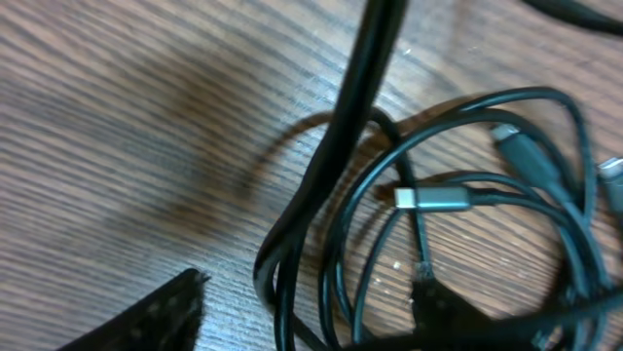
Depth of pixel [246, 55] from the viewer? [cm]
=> roughly 11.4 centimeters
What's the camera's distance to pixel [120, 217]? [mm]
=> roughly 113 millimeters
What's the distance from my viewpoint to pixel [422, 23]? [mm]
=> roughly 124 millimeters
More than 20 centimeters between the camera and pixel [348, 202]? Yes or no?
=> no
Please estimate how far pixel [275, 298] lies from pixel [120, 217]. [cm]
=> roughly 6.5 centimeters
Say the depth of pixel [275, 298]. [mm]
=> roughly 124 millimeters
